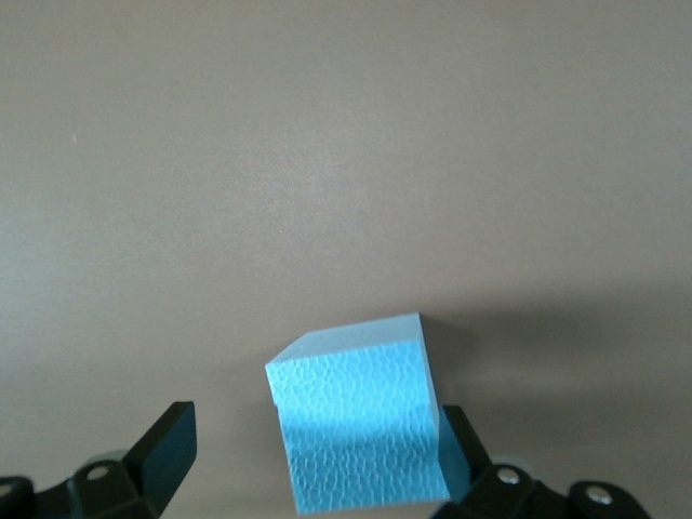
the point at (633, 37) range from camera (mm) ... 191
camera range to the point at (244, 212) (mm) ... 223
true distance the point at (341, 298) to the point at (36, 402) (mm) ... 194
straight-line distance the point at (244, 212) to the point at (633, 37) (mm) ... 204
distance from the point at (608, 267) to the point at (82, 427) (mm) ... 295
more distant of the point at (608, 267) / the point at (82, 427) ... point at (82, 427)
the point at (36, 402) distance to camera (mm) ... 245
